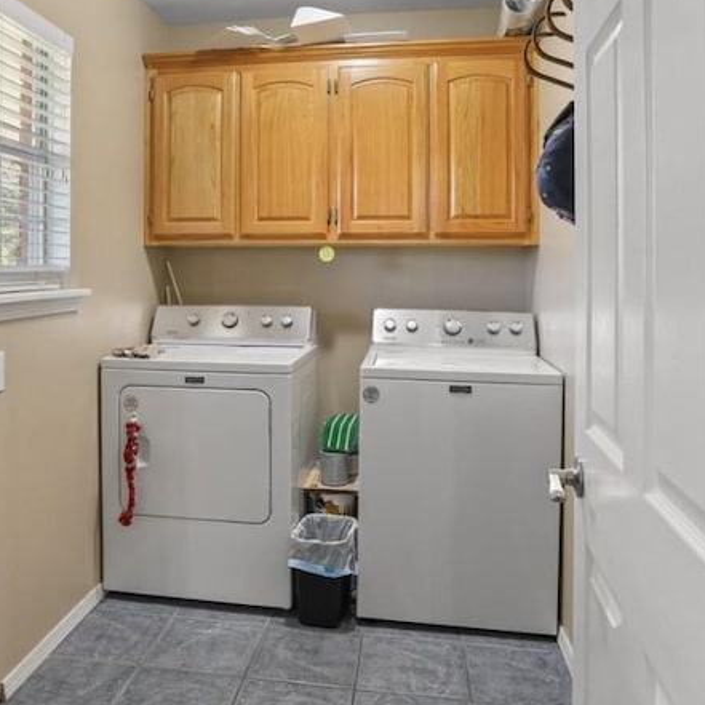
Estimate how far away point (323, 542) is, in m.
2.586
